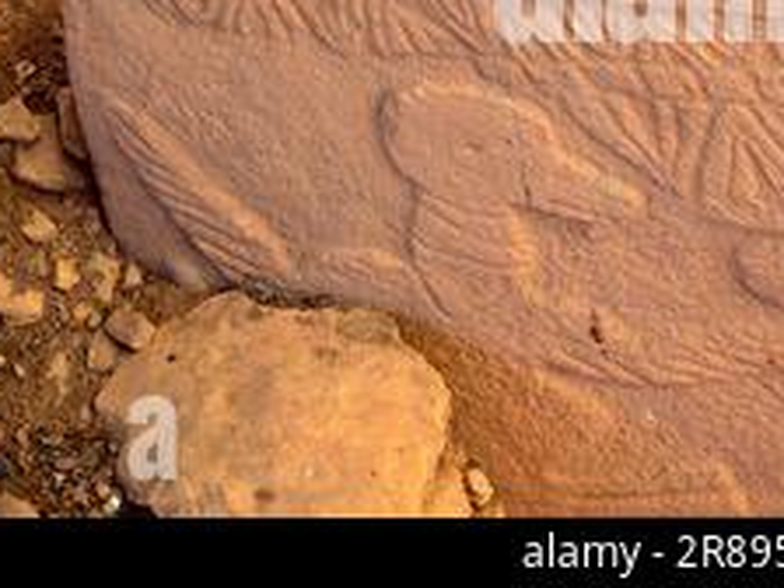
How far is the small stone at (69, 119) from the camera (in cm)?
280.9
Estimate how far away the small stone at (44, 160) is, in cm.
279.9
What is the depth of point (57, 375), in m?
2.676
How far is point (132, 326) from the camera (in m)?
2.692
